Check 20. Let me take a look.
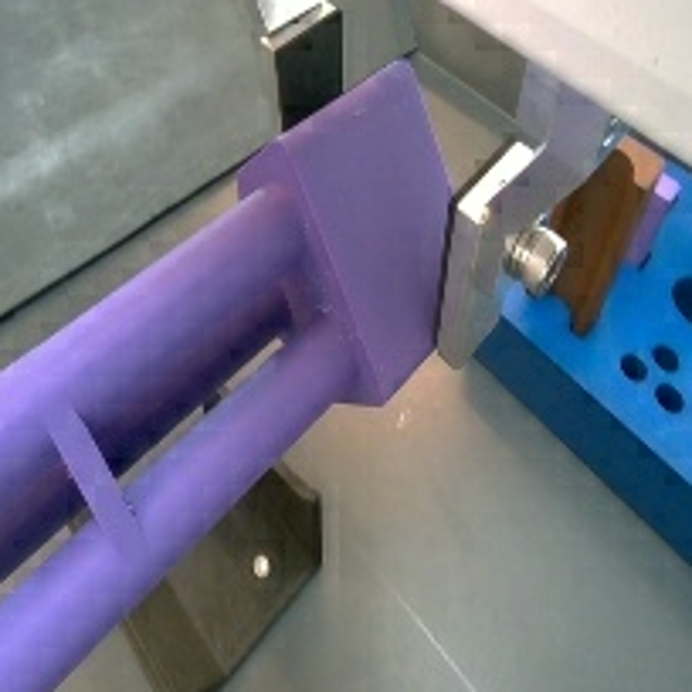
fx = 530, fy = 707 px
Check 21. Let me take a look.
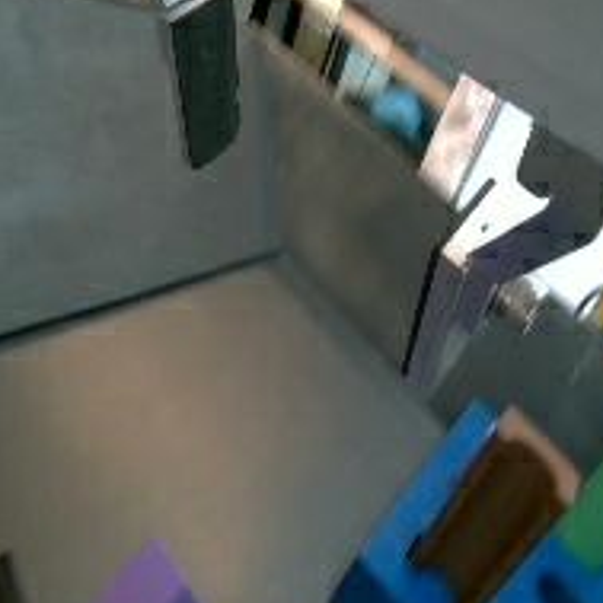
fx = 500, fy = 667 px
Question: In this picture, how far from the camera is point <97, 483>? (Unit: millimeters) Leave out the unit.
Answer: 326

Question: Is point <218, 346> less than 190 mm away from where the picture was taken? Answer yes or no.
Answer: No.

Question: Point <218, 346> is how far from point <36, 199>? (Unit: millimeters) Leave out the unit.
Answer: 179

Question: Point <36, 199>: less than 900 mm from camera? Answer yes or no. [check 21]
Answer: Yes.

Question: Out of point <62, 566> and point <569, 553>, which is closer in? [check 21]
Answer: point <62, 566>

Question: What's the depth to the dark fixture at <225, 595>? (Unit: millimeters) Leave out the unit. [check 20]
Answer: 324

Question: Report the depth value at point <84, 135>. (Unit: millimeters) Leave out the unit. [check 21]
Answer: 430

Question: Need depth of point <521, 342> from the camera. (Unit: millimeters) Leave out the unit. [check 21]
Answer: 495

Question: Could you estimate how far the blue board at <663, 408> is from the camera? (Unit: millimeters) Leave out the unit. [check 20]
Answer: 344

